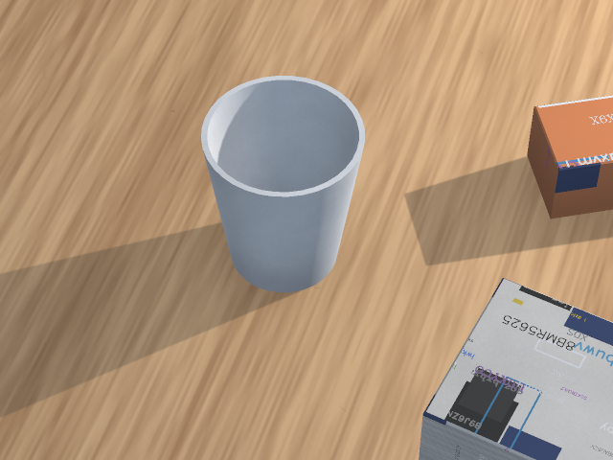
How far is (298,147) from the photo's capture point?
3.124 feet

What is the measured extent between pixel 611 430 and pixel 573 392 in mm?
21

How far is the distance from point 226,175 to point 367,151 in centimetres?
15.1

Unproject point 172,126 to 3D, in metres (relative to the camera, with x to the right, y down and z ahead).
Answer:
(-0.075, -0.058, 1.026)

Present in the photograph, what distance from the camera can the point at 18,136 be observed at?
1021 mm

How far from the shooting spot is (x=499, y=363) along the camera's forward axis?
0.674 meters

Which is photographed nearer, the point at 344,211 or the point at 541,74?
the point at 344,211

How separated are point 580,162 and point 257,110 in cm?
17.2

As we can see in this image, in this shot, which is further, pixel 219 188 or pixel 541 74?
pixel 541 74

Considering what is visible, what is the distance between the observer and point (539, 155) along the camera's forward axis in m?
0.986

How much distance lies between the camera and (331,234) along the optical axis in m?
0.923

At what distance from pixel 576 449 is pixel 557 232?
0.339 meters

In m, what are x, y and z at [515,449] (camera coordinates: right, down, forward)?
(0.074, 0.078, 0.650)

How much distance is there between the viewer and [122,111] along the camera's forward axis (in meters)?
1.033

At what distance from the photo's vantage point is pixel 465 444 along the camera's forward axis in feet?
2.170

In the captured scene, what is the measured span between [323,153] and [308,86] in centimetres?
4.1

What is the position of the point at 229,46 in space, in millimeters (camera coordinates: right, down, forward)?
(-45, -107, 1067)

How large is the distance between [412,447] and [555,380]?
0.760 feet

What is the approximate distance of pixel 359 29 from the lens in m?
1.076

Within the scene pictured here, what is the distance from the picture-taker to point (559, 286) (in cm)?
95.5
